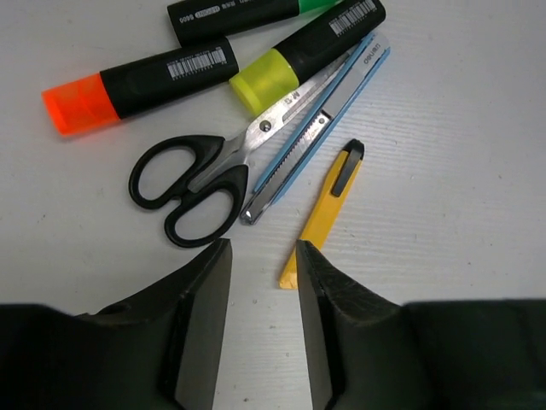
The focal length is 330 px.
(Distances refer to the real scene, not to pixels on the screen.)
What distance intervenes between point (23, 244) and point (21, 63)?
0.101 meters

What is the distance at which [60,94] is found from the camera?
6.84 inches

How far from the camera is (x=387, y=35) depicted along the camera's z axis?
0.215m

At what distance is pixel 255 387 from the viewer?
20.8 centimetres

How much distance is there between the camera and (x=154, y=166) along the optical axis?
0.195 m

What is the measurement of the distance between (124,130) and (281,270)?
0.125 m

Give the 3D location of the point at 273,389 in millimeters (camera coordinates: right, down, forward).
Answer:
(-1, 113, 210)

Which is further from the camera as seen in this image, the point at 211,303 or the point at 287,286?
the point at 287,286

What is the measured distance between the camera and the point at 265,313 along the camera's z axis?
0.208 metres

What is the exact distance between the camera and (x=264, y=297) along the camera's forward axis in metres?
0.207

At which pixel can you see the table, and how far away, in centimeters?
[461,213], 22.5 centimeters

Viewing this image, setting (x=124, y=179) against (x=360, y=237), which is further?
(x=360, y=237)

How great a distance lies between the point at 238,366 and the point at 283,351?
2.9 cm

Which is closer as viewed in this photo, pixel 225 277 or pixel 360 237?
pixel 225 277

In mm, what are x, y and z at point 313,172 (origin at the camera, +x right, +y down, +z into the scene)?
(24, -23, 210)

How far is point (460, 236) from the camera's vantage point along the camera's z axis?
226 mm

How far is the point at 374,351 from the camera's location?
0.045m

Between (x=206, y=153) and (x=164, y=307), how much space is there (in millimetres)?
133
